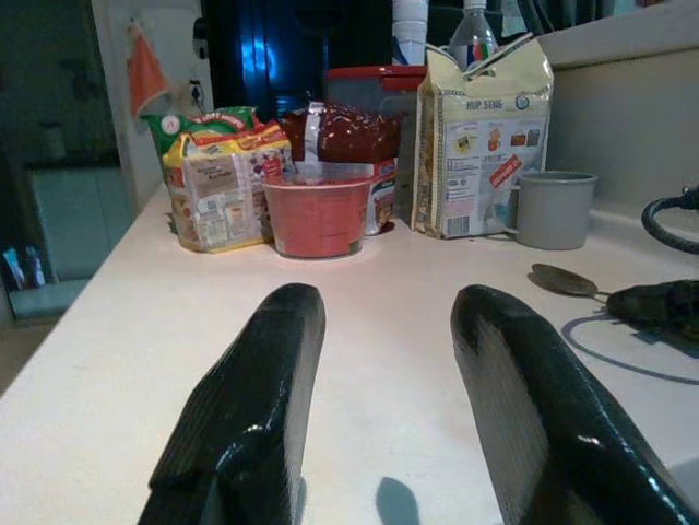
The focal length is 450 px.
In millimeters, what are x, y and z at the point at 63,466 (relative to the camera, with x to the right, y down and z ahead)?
(-136, 96, 208)

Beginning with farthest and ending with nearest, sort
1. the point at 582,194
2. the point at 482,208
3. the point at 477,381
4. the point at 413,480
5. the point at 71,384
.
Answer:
the point at 482,208
the point at 582,194
the point at 71,384
the point at 413,480
the point at 477,381

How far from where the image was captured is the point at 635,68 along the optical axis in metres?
0.468

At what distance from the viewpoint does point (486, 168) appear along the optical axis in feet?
1.798

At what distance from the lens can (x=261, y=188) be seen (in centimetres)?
55.5

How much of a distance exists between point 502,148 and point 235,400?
0.546 metres

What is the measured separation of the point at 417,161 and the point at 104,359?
435mm

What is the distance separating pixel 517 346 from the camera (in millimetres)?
73

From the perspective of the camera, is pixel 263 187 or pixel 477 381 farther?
pixel 263 187

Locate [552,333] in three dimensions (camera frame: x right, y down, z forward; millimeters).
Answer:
(34, 12, 77)

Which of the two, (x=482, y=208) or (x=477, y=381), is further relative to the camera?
(x=482, y=208)

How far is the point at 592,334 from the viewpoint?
32.2 centimetres

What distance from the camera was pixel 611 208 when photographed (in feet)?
1.741

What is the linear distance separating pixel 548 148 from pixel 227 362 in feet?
2.076

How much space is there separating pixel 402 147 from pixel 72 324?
1.516 ft

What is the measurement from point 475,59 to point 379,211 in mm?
237

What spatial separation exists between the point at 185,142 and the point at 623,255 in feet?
1.692

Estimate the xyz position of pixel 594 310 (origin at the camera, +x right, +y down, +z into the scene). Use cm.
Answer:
(19.7, 3.8, 36.1)

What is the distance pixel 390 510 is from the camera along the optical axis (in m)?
0.181

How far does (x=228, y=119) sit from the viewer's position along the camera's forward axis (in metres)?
0.612

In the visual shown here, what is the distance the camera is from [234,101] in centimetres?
65.5

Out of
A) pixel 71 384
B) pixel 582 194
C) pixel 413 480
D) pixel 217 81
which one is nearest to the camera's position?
pixel 413 480

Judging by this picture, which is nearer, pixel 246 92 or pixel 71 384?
pixel 71 384
